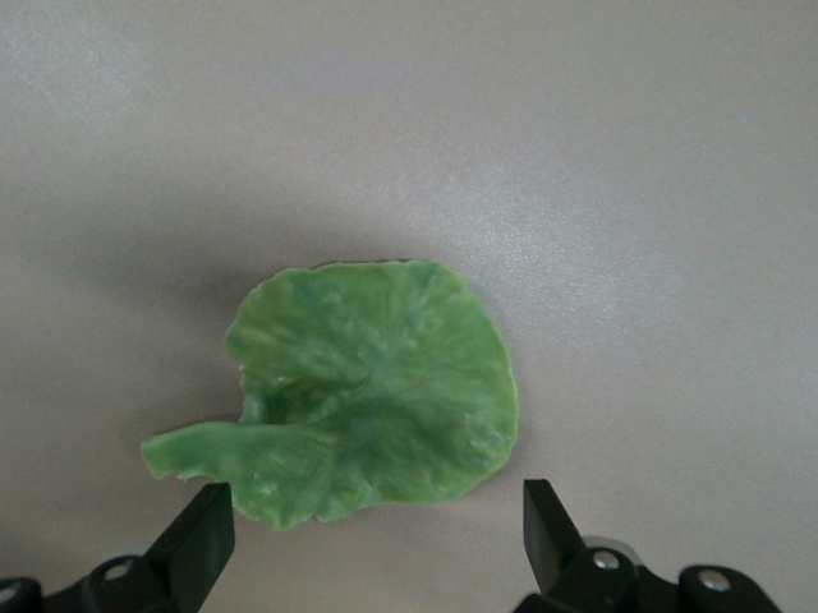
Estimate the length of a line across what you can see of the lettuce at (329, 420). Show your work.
Actual size ≈ 10.1 cm
Edge pixels: (301, 268), (347, 515)
Apparent size = √((347 - 301)² + (515 - 268)²) = 251 px
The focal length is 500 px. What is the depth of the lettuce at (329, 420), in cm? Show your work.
Distance from the camera = focal length × actual size / apparent size = 500 × 10.1 / 251 = 20.1 cm
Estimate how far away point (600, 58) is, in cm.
18.4
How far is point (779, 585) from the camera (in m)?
0.210
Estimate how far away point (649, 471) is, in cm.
20.3
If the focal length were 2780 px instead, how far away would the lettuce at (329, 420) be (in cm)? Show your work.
Distance from the camera = focal length × actual size / apparent size = 2780 × 10.1 / 251 = 111.9 cm
